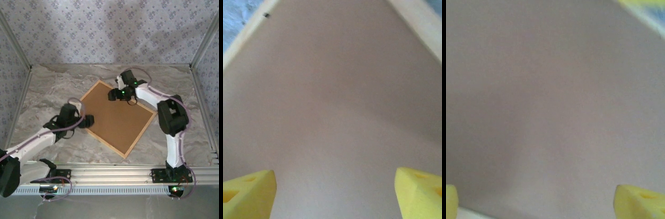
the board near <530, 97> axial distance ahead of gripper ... 5.1 in
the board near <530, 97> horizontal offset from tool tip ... 0.2 in left
